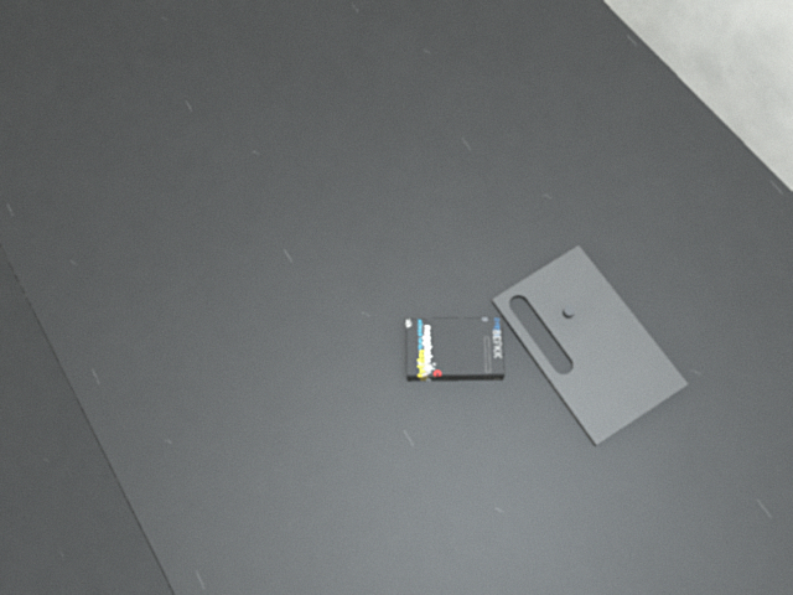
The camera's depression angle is 71 degrees.
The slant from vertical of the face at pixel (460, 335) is 90 degrees.
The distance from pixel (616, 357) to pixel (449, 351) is 169 millimeters.
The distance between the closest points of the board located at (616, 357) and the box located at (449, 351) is 6 millimeters.
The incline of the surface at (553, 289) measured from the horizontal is 0 degrees.
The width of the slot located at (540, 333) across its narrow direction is 20 millimeters.
